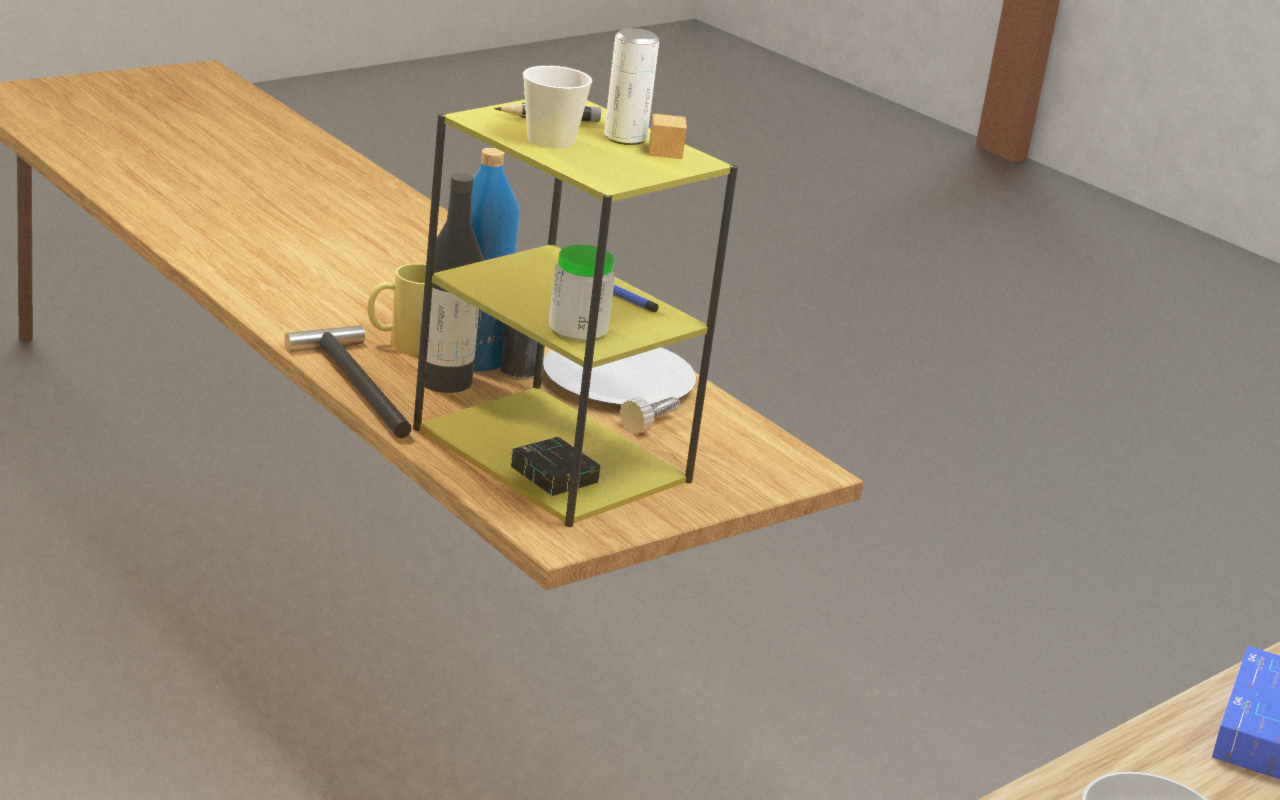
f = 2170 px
1. closer to camera: the plate at 627,376 or the spot at 1215,77?
plate at 627,376
2. Tell me the distance from the viewpoint to the bolt at 645,412. Report lengths in metres. No need to be exact.
2.9
3. What is the distance between the camera and the spot at 1064,685? Report lengths in metres. No need to be exact.
3.6
4. How far would I have to move to get from the plate at 627,376 to the bolt at 645,412 in a straight line? Report lengths in metres. No need to be exact.
0.2
